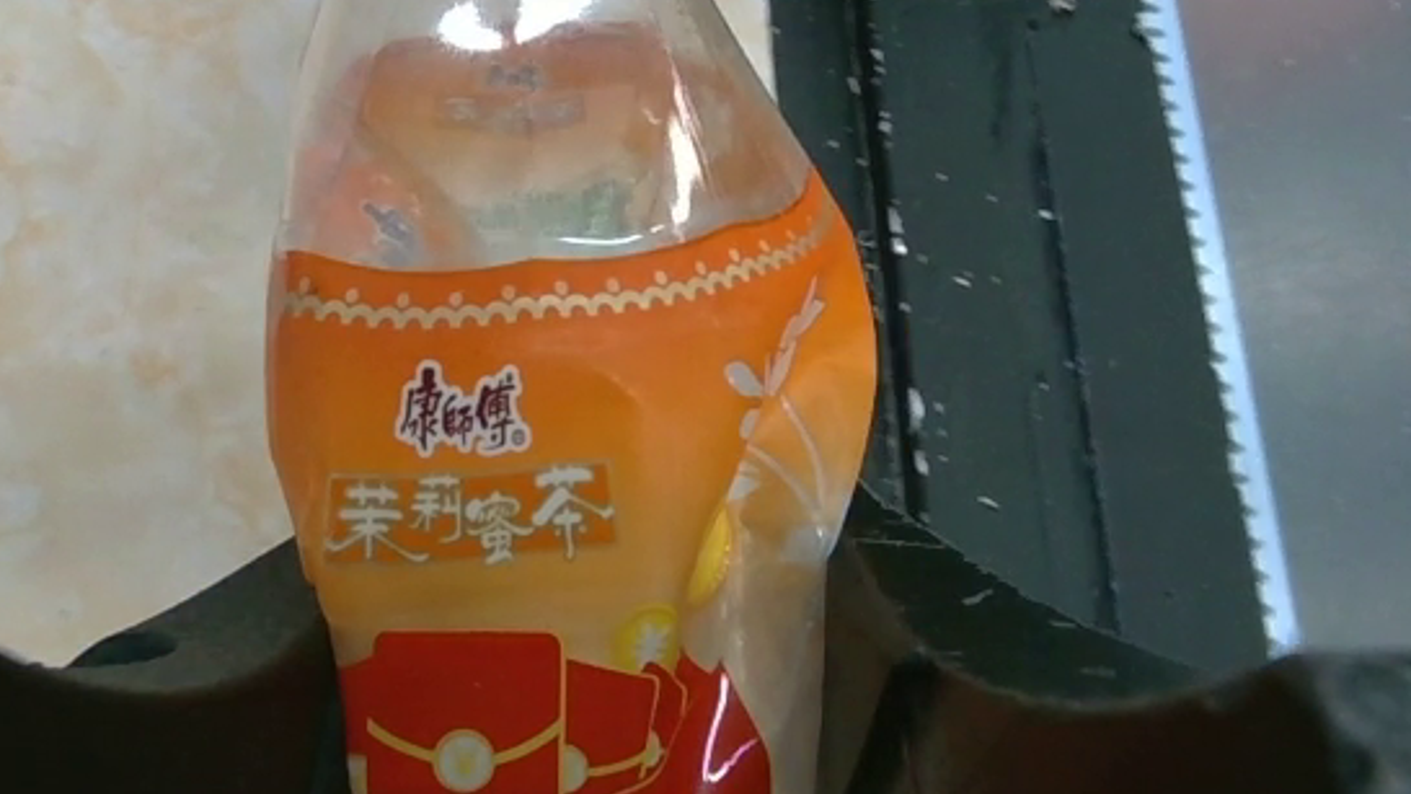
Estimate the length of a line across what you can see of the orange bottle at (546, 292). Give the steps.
Real size ≈ 5.3 cm
Endpoints: (272, 292), (864, 292)
Size in the image = 864 - 272 = 592 px
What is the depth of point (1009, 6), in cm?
43.1
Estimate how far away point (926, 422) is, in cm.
38.1
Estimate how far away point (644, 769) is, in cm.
8.5
